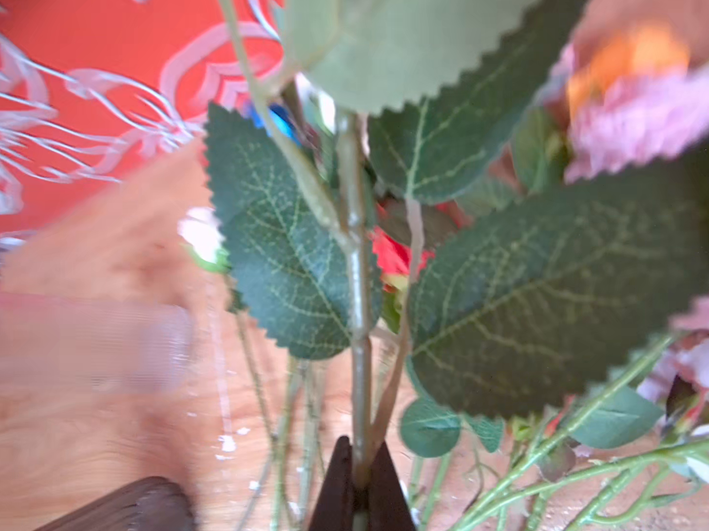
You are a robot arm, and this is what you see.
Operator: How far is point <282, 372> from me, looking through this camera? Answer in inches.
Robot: Looking through the camera, point <282, 372> is about 11.7 inches away.
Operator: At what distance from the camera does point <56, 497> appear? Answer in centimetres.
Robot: Measured from the camera, point <56, 497> is 40.6 centimetres away.
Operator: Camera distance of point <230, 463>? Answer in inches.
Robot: The distance from the camera to point <230, 463> is 11.9 inches.
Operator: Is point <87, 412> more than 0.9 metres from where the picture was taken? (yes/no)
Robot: no
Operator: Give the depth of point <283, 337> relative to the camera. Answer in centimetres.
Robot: Point <283, 337> is at a depth of 8.4 centimetres.
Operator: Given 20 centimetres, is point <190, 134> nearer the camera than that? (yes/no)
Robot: no
